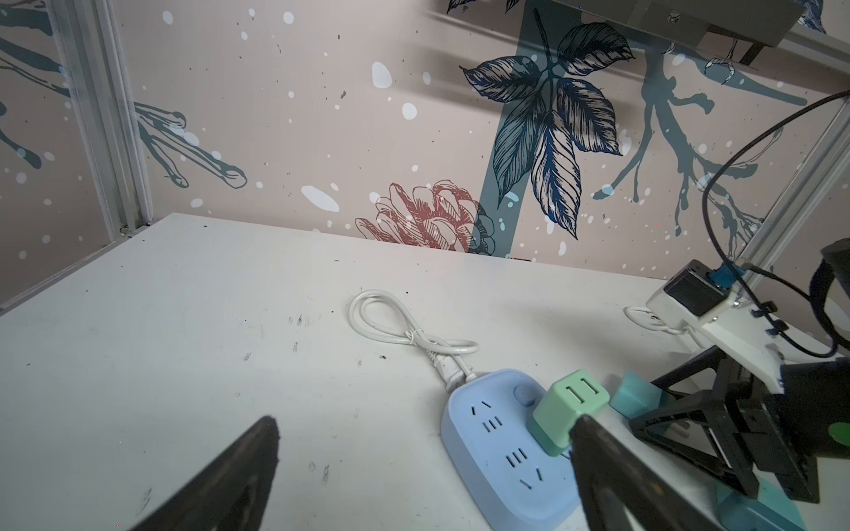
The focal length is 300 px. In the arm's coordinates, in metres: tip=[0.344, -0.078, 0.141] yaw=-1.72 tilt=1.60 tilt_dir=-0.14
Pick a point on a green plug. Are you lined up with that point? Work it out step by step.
Green plug: pixel (577, 397)
Going straight down, the gripper lands: below the image
Offset right in the image ≈ 0.118 m
Offset up in the image ≈ 0.079 m
Image right, in the arm's axes = (cos(yaw), sin(yaw)) = (cos(-1.72), sin(-1.72)) = (-0.149, -0.989)
Image up, in the arm's axes = (-sin(yaw), cos(yaw)) = (0.989, -0.149)
Move = offset right × image right + offset up × image up = 0.118 × (-0.149, -0.989) + 0.079 × (0.989, -0.149) = (0.061, -0.128) m
New position = tip + move = (0.344, -0.078) + (0.061, -0.128) = (0.405, -0.206) m
Length of the move = √(0.061² + (-0.128)²) = 0.142 m
Lined up (within 0.02 m)? 0.142 ≥ 0.02, so no
